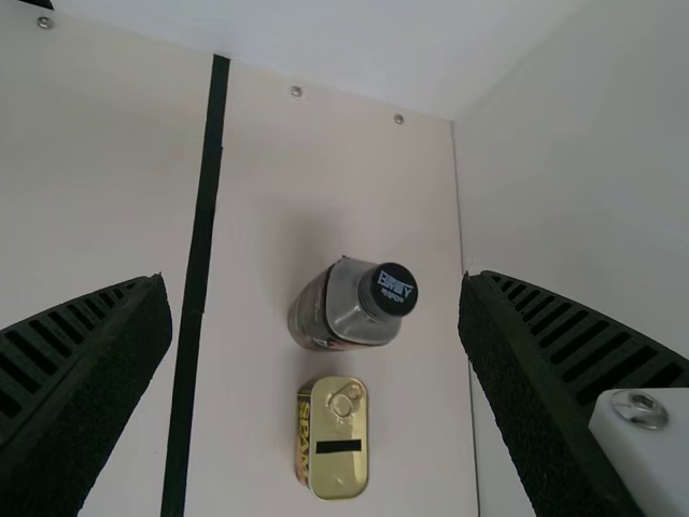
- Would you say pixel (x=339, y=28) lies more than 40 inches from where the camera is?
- no
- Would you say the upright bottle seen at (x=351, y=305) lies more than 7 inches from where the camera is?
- yes
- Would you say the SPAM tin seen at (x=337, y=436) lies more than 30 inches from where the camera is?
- no
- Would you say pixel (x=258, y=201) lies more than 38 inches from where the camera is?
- no
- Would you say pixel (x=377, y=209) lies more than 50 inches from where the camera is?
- no
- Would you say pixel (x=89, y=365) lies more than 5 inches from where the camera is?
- no
